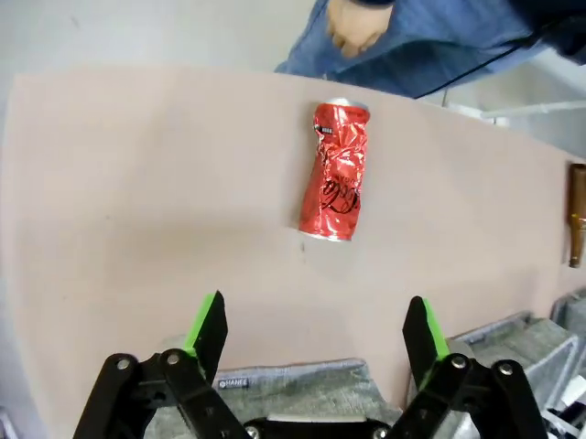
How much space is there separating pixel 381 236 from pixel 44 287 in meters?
0.364

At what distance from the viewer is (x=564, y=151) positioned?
1.454 feet

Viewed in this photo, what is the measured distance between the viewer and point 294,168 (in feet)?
1.054

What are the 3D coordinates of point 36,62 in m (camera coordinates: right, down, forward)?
(-0.961, -0.606, 0.863)

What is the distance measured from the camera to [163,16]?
38.42 inches

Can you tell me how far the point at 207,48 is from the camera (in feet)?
3.412

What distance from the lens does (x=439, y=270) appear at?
0.385m

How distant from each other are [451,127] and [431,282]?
0.635 feet

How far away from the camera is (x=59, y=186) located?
0.261 metres

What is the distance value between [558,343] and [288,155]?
1.517 feet

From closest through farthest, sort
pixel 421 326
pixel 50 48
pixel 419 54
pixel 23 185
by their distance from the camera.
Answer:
pixel 421 326 → pixel 23 185 → pixel 419 54 → pixel 50 48

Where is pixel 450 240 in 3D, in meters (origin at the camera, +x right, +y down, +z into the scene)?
(0.198, 0.020, 0.385)

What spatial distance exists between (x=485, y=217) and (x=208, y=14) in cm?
113.4

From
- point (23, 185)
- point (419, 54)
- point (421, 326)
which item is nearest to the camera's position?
point (421, 326)

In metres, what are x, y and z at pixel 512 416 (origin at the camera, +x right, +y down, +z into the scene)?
(0.061, 0.054, 0.067)

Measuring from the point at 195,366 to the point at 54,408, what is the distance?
1.171ft

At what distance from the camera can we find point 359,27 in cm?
38.8

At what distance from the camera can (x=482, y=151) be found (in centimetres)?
38.3

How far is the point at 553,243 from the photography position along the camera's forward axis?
45.8 centimetres

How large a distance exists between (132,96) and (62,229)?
144 millimetres

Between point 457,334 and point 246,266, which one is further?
point 457,334

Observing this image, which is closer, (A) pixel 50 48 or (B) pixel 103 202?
(B) pixel 103 202

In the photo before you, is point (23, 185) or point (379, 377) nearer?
point (23, 185)
